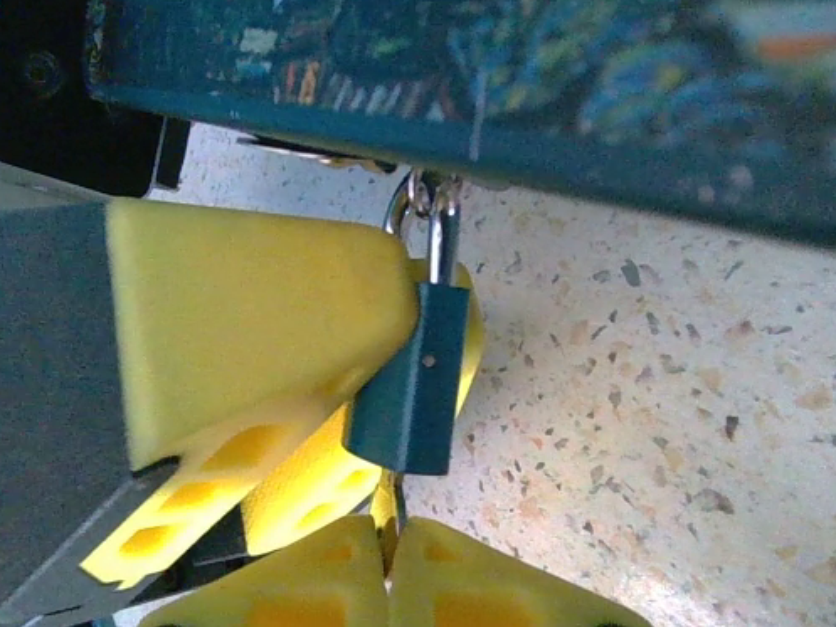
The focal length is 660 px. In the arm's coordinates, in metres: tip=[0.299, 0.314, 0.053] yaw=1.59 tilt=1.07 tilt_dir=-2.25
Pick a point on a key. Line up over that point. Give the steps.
Key: pixel (391, 508)
Where the gripper would land: (585, 518)
Offset right in the picture: about 0.001 m
Offset up in the picture: about 0.006 m
Picture right, in the arm's axes = (cos(yaw), sin(yaw)) = (cos(1.59), sin(1.59)) = (-0.019, 1.000)
Picture up, in the arm's axes = (-sin(yaw), cos(yaw)) = (-1.000, -0.019)
Move = offset right * picture right + offset up * picture up = 0.001 * (-0.019, 1.000) + 0.006 * (-1.000, -0.019) = (-0.006, 0.001) m
Goal = tip + move = (0.299, 0.314) + (-0.006, 0.001) = (0.293, 0.315) m
Length of the move = sqrt((-0.006)^2 + 0.001^2) = 0.006 m
Lined up already (within 0.02 m)? 0.006 < 0.02, so yes
